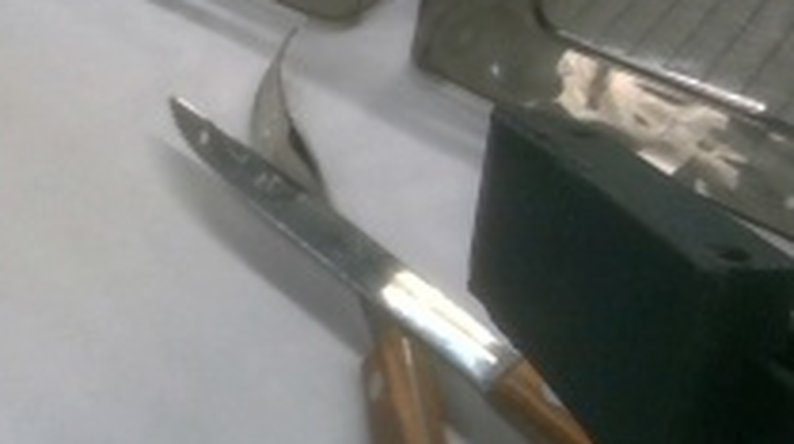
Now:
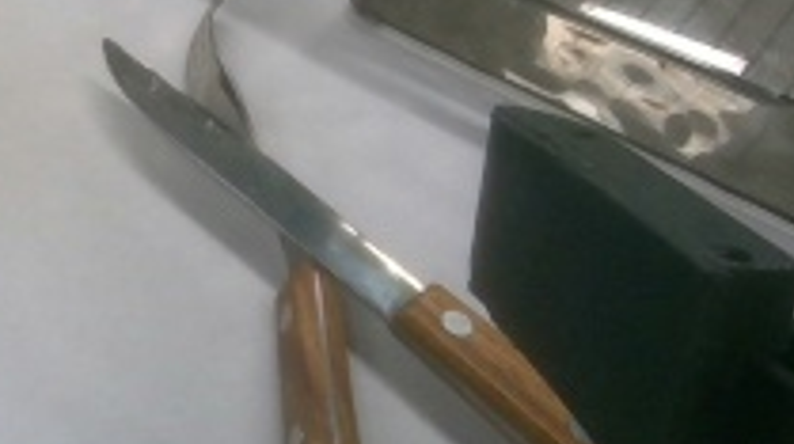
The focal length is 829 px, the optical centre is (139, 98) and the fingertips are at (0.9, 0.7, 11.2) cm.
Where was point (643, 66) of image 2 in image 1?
[717, 123]
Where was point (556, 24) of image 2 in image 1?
[626, 81]
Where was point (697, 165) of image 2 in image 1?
[780, 225]
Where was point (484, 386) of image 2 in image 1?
out of view
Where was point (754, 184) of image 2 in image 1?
out of view
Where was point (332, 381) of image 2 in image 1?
out of view
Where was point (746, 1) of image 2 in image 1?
out of view
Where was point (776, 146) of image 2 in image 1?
out of view
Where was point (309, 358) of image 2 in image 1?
[406, 430]
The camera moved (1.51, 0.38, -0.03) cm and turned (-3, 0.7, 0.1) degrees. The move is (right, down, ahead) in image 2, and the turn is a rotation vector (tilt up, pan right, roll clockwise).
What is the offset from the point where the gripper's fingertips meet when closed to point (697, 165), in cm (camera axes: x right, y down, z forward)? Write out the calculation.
Match in image 1: (780, 225)
Lens distortion: small
Corrected for the turn = (780, 225) rotated by (3, -0.7, -0.1) degrees = (760, 179)
Shift in x = 760 − 697 = 63 px
Pixels from centre = 760 − 139 = 621 px
Depth = (focal length × move right − pixels from centre × move ahead) / shift = (829 × 1.51 − 621 × (-0.03)) / 63 = (1251.79 − (-18.63)) / 63 = 1270.42 / 63 = 20.2 cm
Right of the camera = (x − centre x) × depth / focal length = (697 − 139) × 20.2 / 829 = 13.6 cm
Down from the camera = (y − centre y) × depth / focal length = (165 − 98) × 20.2 / 829 = 1.6 cm
Offset = (right, down, depth) − fingertips = (13.6, 1.6, 20.2) − (0.9, 0.7, 11.2) = (12.7, 0.9, 9.0) cm
Between the fingers? no
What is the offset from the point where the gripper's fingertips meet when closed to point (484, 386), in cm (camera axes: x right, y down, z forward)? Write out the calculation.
Match in image 1: out of view, so can't triangulate
Depth ≈ 15.2 cm
Right of the camera = (x − centre x) × depth / focal length = (484 − 139) × 15.2 / 829 = 6.3 cm
Down from the camera = (y − centre y) × depth / focal length = (386 − 98) × 15.2 / 829 = 5.3 cm
Offset = (right, down, depth) − fingertips = (6.3, 5.3, 15.2) − (0.9, 0.7, 11.2) = (5.4, 4.6, 4.0) cm
Between the fingers? no
